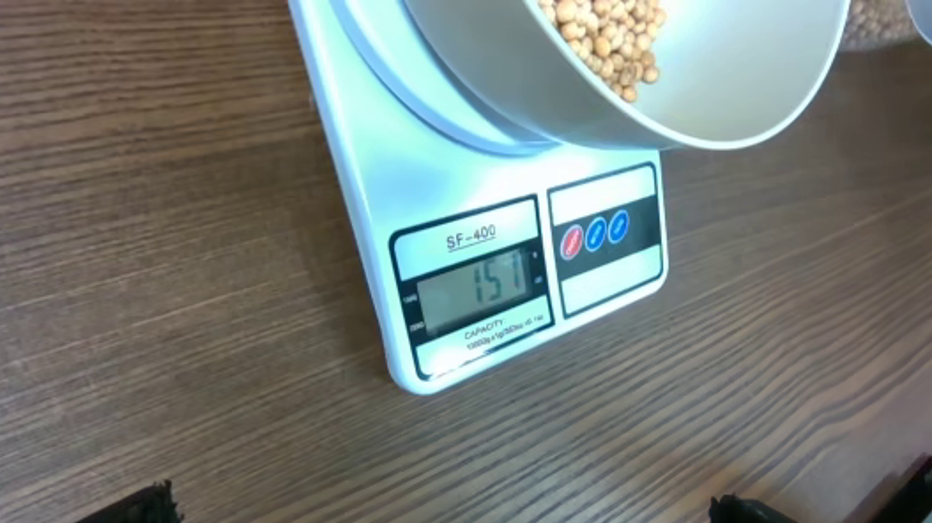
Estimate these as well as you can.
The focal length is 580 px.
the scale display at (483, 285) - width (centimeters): 2.0
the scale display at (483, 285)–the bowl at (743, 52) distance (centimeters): 12.4
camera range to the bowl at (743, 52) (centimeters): 20.2
